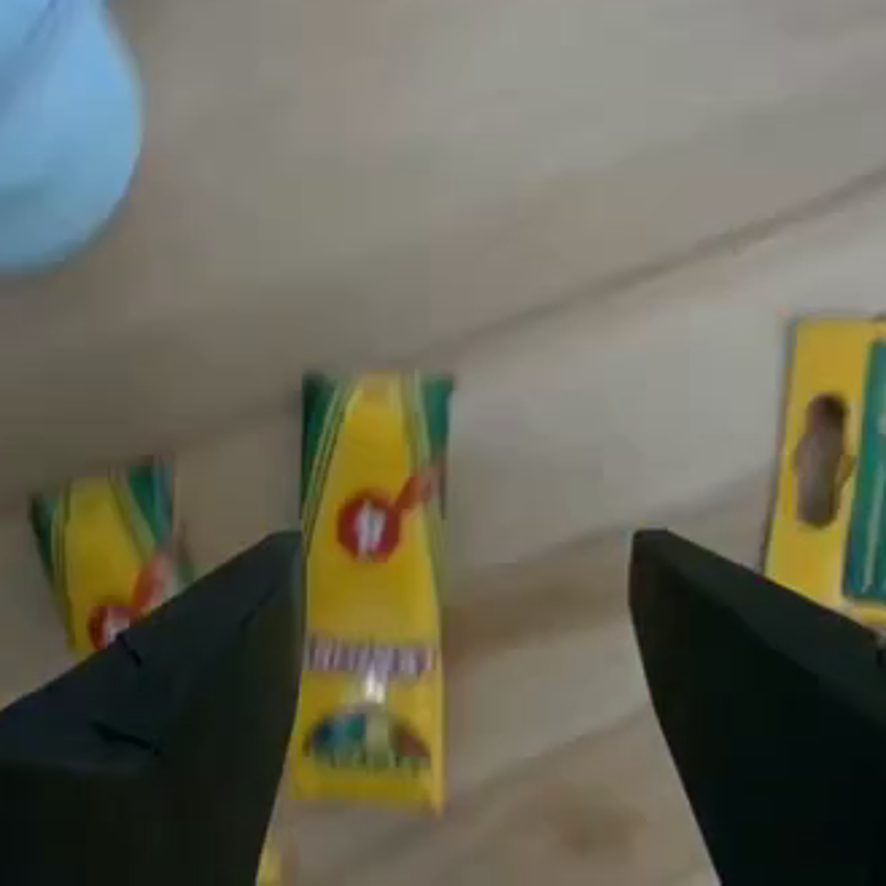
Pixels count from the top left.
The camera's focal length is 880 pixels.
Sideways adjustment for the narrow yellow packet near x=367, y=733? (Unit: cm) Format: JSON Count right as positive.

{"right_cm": -1.6}

